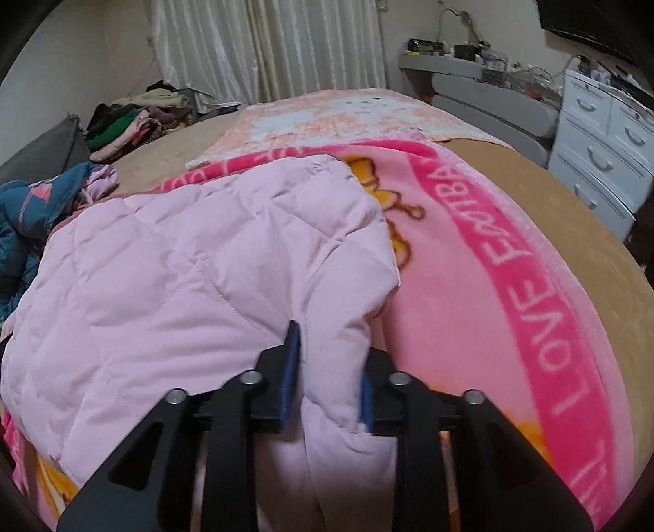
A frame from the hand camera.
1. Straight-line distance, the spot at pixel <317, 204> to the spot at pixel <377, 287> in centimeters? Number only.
7.5
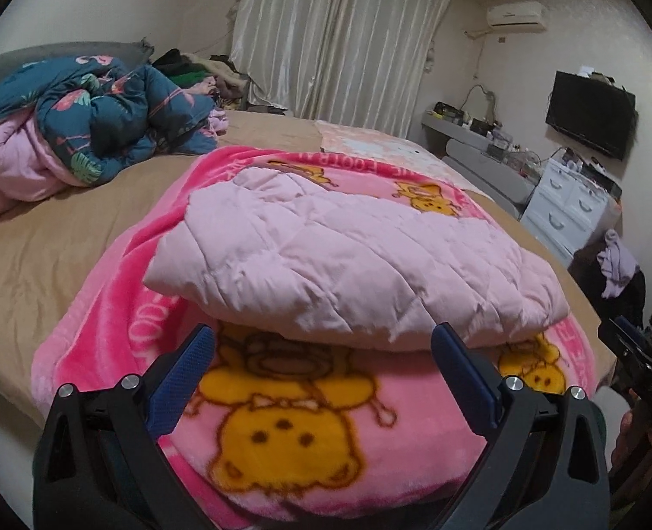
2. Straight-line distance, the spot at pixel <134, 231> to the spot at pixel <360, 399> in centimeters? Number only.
42.7
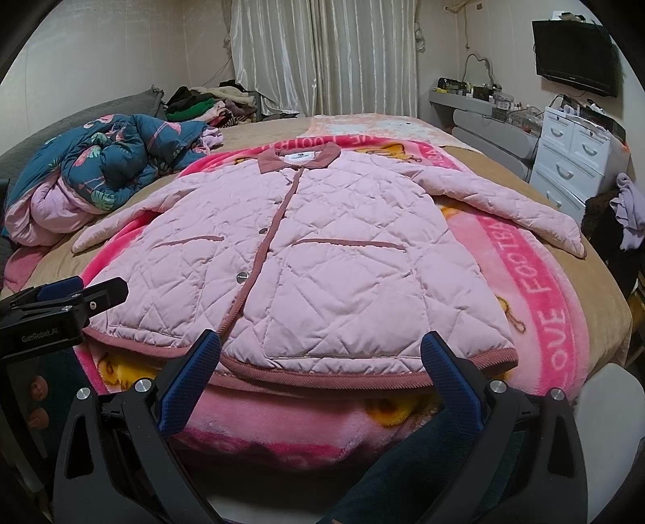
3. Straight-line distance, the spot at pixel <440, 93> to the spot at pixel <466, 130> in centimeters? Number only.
73.8
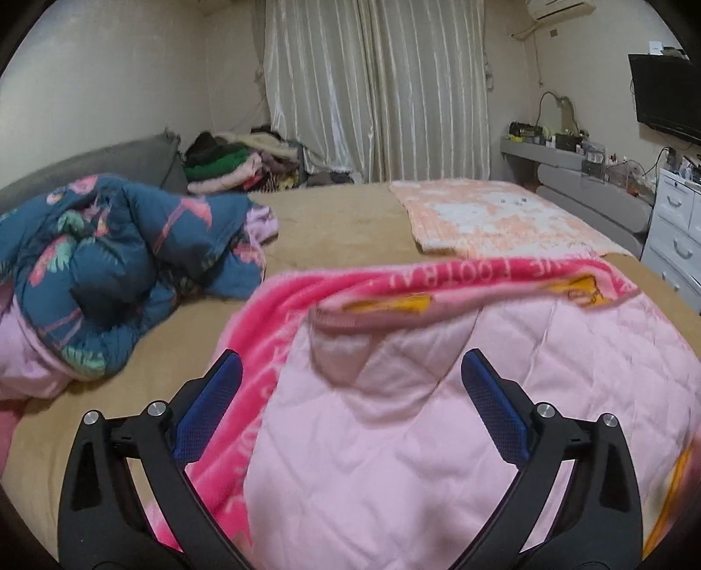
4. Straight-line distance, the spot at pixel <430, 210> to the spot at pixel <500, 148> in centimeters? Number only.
211.4
